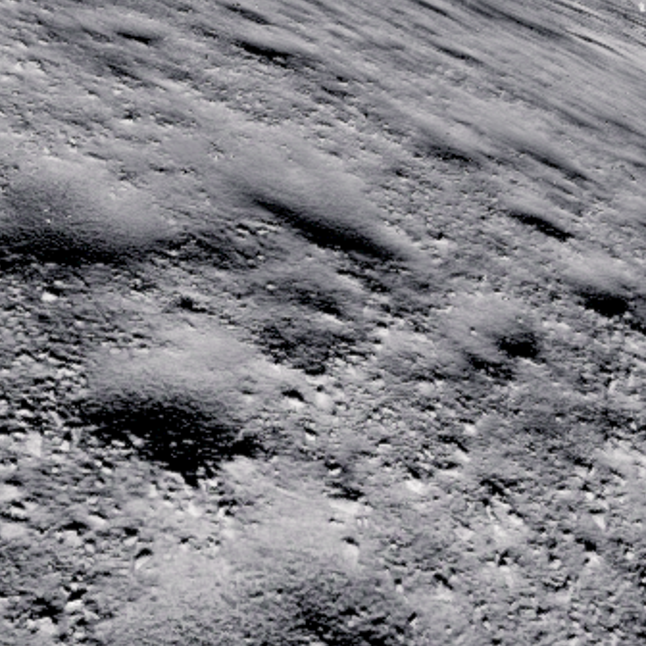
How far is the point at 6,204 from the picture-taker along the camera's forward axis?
3155mm

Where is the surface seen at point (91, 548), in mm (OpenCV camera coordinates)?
(-757, 731, 2150)

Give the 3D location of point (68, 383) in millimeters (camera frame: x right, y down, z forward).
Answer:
(-1013, 229, 2553)

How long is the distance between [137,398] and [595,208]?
17.8ft

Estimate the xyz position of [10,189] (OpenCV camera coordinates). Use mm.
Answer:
(-1625, -712, 3247)

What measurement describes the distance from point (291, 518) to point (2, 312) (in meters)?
1.48

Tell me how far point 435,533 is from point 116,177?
2631mm

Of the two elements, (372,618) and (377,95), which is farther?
(377,95)

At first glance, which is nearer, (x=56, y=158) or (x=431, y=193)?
(x=56, y=158)

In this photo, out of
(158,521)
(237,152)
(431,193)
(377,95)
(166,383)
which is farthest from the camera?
(377,95)

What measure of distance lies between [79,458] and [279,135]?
325 centimetres

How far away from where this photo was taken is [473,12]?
12.7 meters

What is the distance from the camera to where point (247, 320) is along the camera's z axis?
10.4 feet

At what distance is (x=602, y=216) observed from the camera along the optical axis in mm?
6226

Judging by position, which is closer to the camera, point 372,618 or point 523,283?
point 372,618

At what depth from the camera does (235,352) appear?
118 inches

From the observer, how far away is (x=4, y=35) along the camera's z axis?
441 centimetres

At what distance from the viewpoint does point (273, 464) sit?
2626 mm

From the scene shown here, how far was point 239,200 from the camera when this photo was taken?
3.95 m

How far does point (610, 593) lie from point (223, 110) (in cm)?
409

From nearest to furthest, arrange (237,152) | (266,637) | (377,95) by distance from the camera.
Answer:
(266,637)
(237,152)
(377,95)

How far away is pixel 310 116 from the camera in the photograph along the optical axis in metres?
5.35

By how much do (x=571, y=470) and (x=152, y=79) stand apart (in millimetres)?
4058
